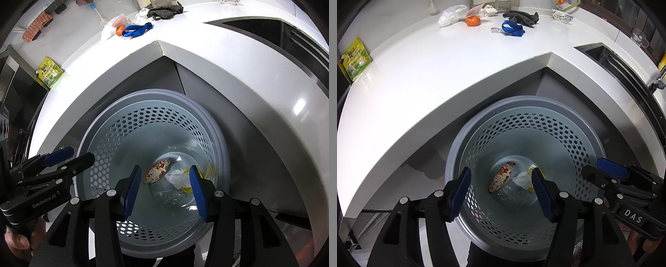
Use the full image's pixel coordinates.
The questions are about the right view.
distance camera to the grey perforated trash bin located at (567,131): 23.2 cm
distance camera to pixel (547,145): 30.1 cm
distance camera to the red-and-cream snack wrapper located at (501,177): 36.7 cm
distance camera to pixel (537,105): 21.0 cm
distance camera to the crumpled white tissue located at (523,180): 36.5 cm
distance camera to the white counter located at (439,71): 13.3 cm
